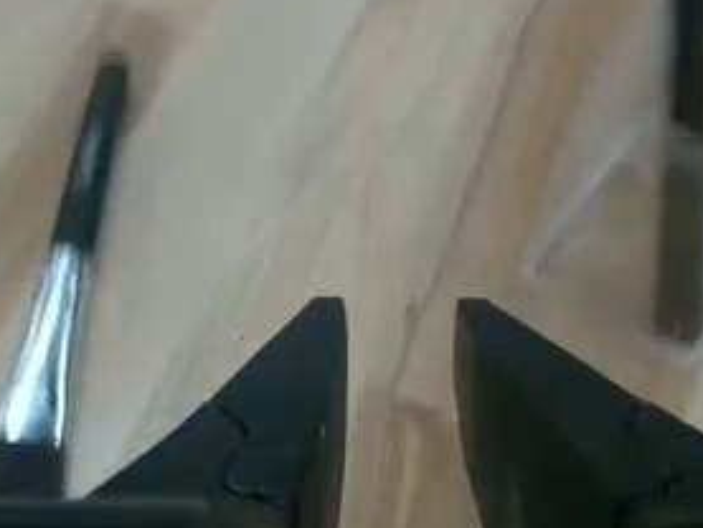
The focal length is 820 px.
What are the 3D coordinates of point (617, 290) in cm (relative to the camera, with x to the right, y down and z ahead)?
(7.7, 0.7, 24.3)

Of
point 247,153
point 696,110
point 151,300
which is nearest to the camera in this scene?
point 696,110

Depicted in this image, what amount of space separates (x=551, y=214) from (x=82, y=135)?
142 mm

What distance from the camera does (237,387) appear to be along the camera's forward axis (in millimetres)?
79

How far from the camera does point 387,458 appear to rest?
21.5cm

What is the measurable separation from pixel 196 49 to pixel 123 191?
0.185ft

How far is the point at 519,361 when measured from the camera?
8.6 cm

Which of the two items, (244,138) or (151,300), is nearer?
(151,300)

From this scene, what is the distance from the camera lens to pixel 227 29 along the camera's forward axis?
266 millimetres

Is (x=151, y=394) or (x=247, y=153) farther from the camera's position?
(x=247, y=153)

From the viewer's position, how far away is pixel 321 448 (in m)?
0.071

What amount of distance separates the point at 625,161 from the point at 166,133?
0.474ft

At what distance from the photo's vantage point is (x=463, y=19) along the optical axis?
0.915 ft

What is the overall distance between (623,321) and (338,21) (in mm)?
132

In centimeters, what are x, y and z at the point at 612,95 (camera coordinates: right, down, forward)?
(8.7, -5.7, 27.3)

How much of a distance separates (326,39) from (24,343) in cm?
13.4

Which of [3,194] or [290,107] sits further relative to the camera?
[290,107]

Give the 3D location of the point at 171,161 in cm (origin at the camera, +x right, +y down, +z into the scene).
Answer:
(-5.4, -3.1, 24.3)

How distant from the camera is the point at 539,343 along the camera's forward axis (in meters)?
0.091

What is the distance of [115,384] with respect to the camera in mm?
214

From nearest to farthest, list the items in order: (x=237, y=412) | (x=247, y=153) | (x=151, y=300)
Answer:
(x=237, y=412), (x=151, y=300), (x=247, y=153)

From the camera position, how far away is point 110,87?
24.7 centimetres
